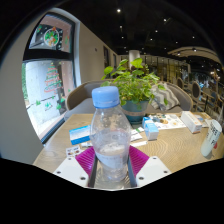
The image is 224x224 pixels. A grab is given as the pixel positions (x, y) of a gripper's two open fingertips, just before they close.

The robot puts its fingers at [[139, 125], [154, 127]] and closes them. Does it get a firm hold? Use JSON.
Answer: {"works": false, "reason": "blocked"}

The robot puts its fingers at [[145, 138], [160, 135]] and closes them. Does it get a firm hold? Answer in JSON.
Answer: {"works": false, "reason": "off_balance"}

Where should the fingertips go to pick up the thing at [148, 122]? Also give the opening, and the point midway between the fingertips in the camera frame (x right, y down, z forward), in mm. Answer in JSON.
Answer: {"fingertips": [[141, 134], [160, 133]], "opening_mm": 82, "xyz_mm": [153, 90, 314]}

